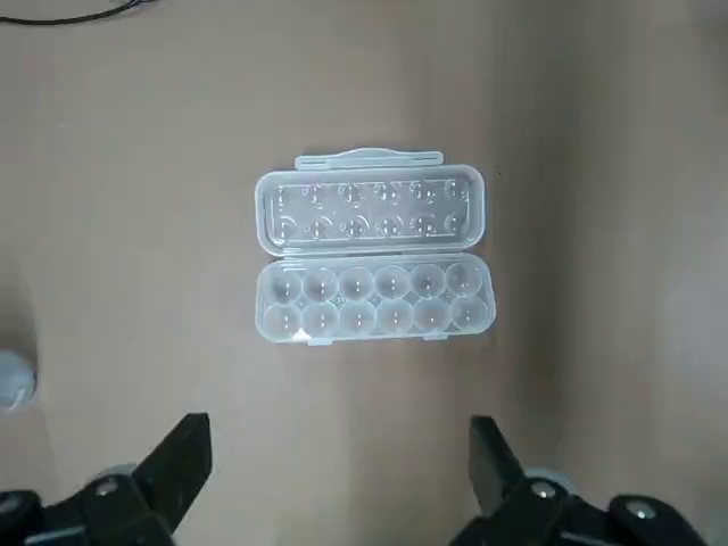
* **the spot at pixel [479, 460] to the spot at pixel [131, 129] dist (mm):** 623
* **estimated depth of the spot at pixel [239, 311] (mm):** 614
* **the spot at pixel [448, 247] → the spot at pixel [239, 311] length (mm):** 302
* **distance between the spot at pixel [372, 456] and the spot at pixel [662, 290] (mm):** 478
* **the spot at pixel [662, 290] distance to camera (mm):** 622
* **the spot at pixel [131, 129] distance from viewpoint (mm):** 581
